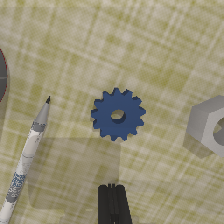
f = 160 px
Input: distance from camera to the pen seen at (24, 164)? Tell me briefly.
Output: Roughly 10.4 centimetres from the viewpoint.
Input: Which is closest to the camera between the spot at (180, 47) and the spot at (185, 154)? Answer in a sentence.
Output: It looks like the spot at (180, 47) is nearer.
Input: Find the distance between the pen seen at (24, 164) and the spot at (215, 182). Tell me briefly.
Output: roughly 14.6 centimetres
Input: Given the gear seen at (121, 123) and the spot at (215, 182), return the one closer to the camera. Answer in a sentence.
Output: The closer one is the gear seen at (121, 123).
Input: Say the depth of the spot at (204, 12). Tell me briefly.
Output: Estimated at 9.7 centimetres.
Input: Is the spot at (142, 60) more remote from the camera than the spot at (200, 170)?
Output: nope
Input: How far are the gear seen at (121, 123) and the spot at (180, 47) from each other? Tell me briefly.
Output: About 5.9 centimetres, straight-line.
